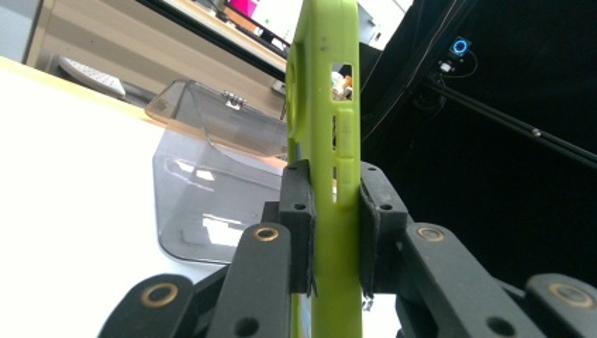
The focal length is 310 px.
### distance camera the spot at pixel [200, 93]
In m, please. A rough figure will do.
The depth is 0.34 metres.

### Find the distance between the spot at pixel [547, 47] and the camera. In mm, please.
Maybe 1166 millimetres.

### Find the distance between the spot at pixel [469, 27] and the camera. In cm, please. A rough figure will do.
Roughly 143 centimetres from the viewpoint.

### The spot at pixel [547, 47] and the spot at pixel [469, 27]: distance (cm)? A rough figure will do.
roughly 36 centimetres

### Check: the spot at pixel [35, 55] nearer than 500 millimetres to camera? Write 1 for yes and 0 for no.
0

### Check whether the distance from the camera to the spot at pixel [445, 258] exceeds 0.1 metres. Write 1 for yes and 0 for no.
0

